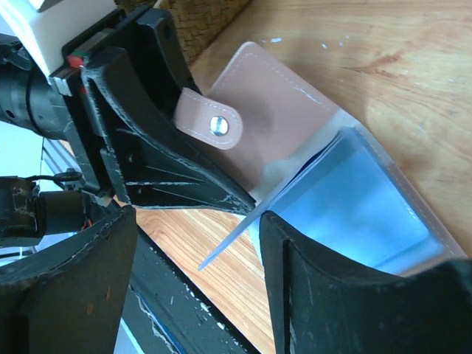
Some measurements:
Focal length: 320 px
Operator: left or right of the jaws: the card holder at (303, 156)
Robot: right
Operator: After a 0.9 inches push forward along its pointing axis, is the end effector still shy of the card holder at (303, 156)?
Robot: yes
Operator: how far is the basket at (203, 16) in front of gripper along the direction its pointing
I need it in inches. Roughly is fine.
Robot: 6 inches
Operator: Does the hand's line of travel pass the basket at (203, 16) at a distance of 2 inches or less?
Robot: yes
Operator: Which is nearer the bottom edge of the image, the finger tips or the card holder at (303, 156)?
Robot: the finger tips
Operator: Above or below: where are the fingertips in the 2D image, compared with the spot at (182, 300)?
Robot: above
